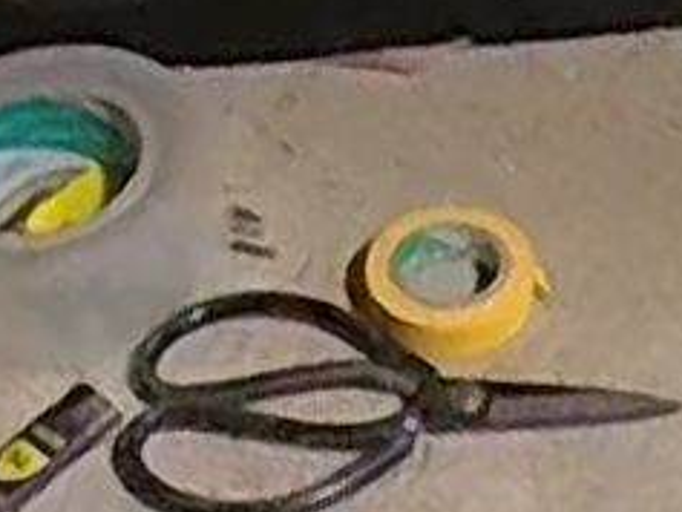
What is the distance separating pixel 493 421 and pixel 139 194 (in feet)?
0.503

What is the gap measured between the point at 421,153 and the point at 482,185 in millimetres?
29

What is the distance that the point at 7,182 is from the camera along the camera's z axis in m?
0.743

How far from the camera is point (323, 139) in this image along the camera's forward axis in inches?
30.23

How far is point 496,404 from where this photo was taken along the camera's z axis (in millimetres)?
669

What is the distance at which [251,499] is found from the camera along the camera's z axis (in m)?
0.660

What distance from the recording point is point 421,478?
0.658 meters

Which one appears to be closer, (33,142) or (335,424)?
(335,424)

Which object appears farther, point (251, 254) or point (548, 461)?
point (251, 254)

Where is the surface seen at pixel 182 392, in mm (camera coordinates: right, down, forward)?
(-56, 49, 688)

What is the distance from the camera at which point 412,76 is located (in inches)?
31.47

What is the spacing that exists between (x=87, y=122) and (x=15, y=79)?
3.2cm

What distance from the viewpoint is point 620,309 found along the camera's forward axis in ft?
2.312

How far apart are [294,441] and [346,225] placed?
0.343 feet

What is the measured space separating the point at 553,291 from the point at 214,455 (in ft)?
0.458

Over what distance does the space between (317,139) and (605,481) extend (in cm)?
19.5

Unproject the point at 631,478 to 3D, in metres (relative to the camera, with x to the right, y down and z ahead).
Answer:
(0.100, 0.077, 0.653)

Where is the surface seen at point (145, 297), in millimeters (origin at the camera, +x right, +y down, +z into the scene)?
(-70, 15, 703)

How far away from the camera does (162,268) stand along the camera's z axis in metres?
0.704

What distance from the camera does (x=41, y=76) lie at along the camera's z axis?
0.737m
